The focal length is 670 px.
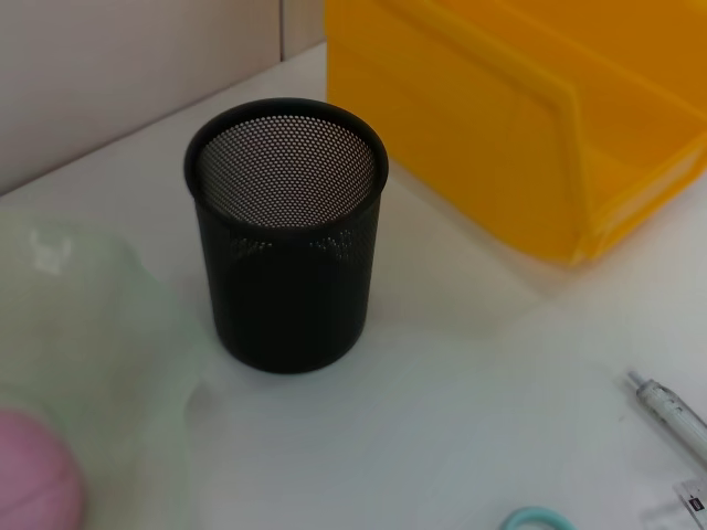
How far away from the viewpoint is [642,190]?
333 millimetres

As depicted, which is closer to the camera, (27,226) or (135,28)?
(27,226)

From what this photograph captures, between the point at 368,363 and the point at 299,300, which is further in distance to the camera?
the point at 368,363

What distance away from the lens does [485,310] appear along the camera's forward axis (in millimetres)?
361

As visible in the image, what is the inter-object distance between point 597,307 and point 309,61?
0.28 metres

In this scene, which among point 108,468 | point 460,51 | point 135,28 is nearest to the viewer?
point 108,468

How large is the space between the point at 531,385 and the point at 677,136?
0.18m

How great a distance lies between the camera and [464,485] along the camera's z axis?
0.30 meters

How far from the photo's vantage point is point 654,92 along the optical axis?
1.287 ft

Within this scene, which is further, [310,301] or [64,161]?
[64,161]

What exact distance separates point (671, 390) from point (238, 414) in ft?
0.69

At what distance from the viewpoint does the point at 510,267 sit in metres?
0.38

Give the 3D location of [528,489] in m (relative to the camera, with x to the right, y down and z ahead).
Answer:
(0.080, 0.098, 0.298)

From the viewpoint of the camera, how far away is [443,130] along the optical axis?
373 mm

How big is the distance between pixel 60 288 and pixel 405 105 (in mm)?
209

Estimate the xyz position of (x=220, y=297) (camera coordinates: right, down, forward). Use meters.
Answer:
(-0.057, 0.013, 0.305)

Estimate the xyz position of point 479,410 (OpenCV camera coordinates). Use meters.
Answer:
(0.064, 0.068, 0.322)

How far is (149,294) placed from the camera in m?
0.29

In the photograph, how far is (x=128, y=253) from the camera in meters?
0.30

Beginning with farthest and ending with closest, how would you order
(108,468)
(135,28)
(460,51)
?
(135,28), (460,51), (108,468)

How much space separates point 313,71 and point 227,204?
21.9 cm

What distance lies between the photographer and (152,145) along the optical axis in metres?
0.43

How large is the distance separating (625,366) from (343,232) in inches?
6.91
